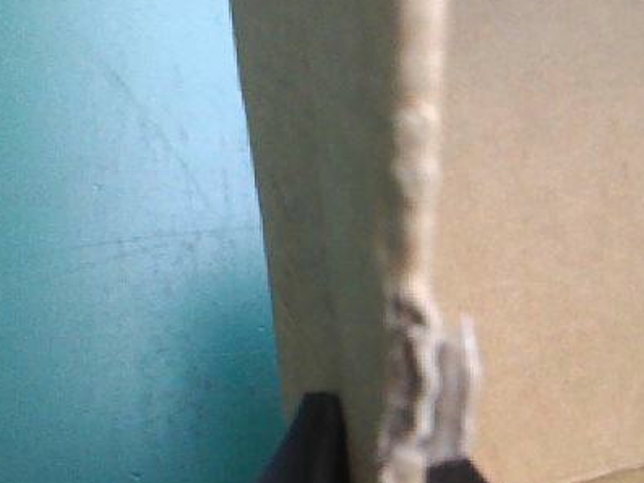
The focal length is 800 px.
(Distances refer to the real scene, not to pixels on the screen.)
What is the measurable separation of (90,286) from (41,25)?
0.402 ft

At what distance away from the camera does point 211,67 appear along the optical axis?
1.254 feet

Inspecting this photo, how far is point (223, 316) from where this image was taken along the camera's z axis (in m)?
0.35

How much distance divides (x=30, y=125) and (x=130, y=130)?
0.137 ft

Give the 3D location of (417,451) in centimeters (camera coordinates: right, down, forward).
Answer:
(1.1, 2.4, 9.1)

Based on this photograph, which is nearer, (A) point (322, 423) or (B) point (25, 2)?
(A) point (322, 423)

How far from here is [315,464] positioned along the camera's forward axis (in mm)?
92

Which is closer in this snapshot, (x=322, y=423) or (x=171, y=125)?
(x=322, y=423)

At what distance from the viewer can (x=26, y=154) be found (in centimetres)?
35.3

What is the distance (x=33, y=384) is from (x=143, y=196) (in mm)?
90

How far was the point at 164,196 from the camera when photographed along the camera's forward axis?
361mm

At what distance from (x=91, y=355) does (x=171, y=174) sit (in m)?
0.09

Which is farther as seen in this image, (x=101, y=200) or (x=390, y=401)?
(x=101, y=200)

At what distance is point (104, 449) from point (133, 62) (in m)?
0.17

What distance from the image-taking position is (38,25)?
369mm

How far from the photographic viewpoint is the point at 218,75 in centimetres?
38.2

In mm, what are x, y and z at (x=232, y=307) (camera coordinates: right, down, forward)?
(-39, 29, 356)

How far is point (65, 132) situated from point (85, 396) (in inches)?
4.54

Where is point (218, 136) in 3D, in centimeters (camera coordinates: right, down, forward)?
(-4.8, -4.9, 37.4)

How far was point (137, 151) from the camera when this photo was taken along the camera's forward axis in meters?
0.36

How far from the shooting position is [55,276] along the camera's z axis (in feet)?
1.13
